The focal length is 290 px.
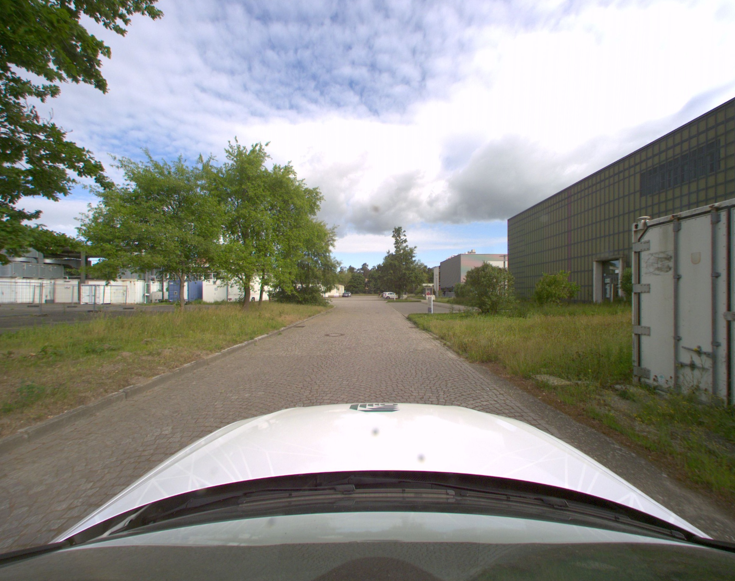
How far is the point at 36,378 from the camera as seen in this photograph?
4636mm

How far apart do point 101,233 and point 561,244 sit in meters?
31.6

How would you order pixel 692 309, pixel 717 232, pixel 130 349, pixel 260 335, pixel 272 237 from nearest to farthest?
pixel 717 232 → pixel 692 309 → pixel 130 349 → pixel 260 335 → pixel 272 237

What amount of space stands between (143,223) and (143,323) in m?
6.93

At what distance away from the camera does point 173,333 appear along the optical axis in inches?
335

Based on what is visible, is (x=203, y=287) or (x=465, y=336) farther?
(x=203, y=287)

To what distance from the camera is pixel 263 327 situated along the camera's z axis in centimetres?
1165

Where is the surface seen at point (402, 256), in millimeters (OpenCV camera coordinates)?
(6781, -6421, 57393)

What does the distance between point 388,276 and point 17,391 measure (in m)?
51.2

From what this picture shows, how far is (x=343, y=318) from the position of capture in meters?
18.3

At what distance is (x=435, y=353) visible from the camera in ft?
24.2

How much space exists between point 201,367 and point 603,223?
26642 mm

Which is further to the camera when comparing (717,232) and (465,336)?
(465,336)

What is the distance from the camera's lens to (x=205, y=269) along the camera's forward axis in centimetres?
1630

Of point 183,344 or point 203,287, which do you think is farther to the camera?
point 203,287

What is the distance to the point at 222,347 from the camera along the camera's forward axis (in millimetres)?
7901

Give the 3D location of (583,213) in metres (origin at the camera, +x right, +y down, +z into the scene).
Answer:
(17.40, -6.09, 23.48)

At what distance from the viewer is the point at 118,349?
6.62 metres

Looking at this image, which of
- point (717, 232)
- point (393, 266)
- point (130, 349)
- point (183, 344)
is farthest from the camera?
point (393, 266)

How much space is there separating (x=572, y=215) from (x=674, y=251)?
25.3 meters

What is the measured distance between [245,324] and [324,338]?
3.42 metres

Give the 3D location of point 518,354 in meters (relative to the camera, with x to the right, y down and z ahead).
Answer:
(2.97, 1.24, 5.75)

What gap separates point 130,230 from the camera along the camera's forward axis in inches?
473
